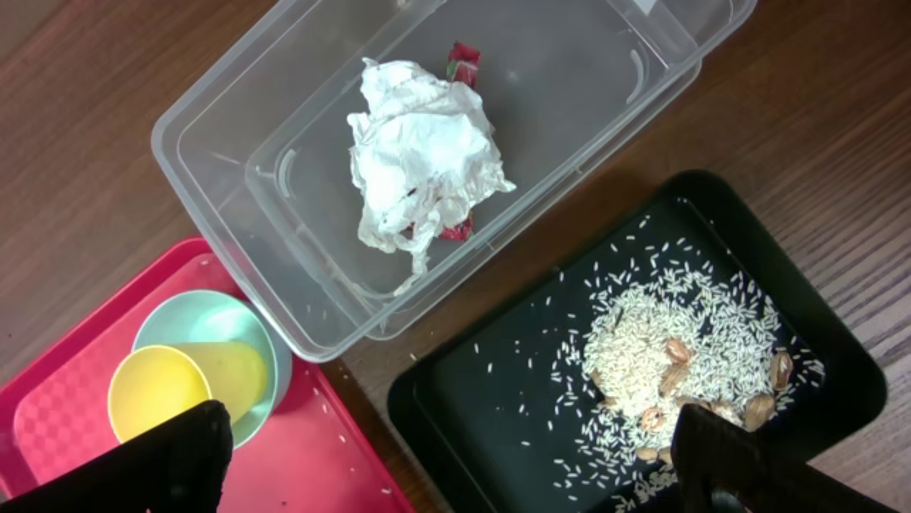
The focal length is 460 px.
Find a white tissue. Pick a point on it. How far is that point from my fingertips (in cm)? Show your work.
Where the fingertips would meet: at (450, 424), depth ≈ 9.5 cm
White tissue: at (424, 151), depth ≈ 31.2 cm
Forward = object depth − fingertip depth = 31.2 − 9.5 = 21.7 cm
Right of the fingertips ≈ -1.8 cm
Down from the fingertips ≈ -10.4 cm
Straight-line distance = √(forward² + right² + down²) = √(21.7² + (-1.8)² + (-10.4)²) = 24.1 cm
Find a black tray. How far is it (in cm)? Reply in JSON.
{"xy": [463, 428], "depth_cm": 34.9}
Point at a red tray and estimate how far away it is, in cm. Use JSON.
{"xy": [308, 468], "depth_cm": 36.6}
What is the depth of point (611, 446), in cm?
33.1
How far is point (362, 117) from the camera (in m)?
0.325
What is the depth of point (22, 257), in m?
0.417
